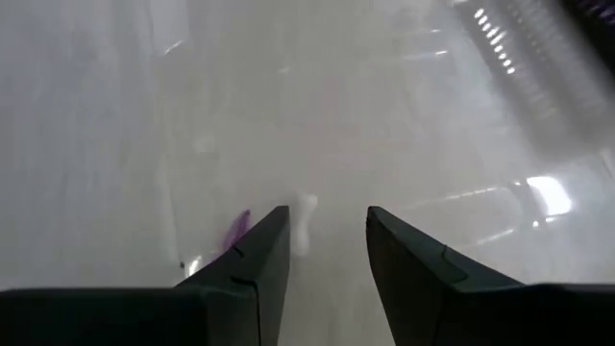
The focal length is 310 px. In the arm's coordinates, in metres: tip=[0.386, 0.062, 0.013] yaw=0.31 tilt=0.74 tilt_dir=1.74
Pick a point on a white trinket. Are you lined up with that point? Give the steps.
White trinket: at (301, 238)
Spot straight below the gripper: (325, 233)
Gap right in the picture ~ -0.010 m
Gap up in the picture ~ -0.003 m
Picture right, in the arm's axes = (cos(yaw), sin(yaw)) = (cos(0.31), sin(0.31)) = (0.952, 0.305)
Picture up, in the arm's axes = (-sin(yaw), cos(yaw)) = (-0.305, 0.952)
Move = gap right * picture right + gap up * picture up = -0.010 * (0.952, 0.305) + (-0.003) * (-0.305, 0.952) = (-0.009, -0.006) m
Goal = tip + move = (0.386, 0.062) + (-0.009, -0.006) = (0.377, 0.056) m
Distance to move = sqrt((-0.009)**2 + (-0.006)**2) = 0.011 m
Lined up (within 0.02 m)? 0.011 < 0.02, so yes
